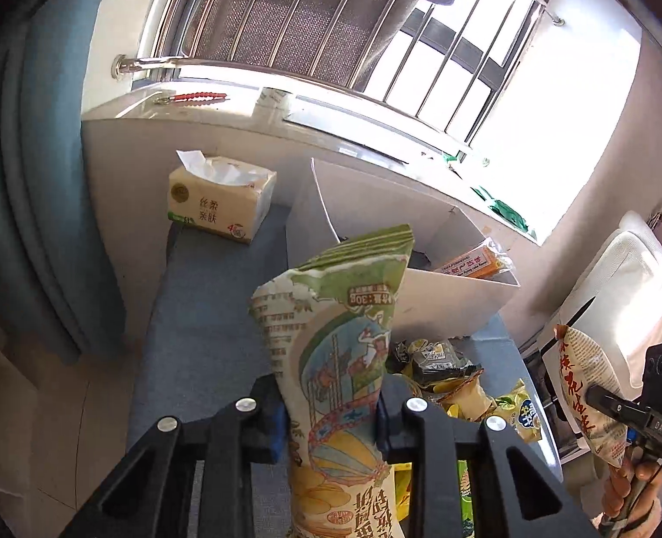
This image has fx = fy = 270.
Taking the spot at column 363, row 500 as the reference, the spot at column 420, row 255 is farther away by 16.8 inches.
The distance from the camera to the spot at column 265, row 162 comes out to 16.0 inches.
The depth at the spot at column 463, row 390 is 8.6 inches.
The range from the camera to the spot at column 549, row 283 is 30.9 inches.
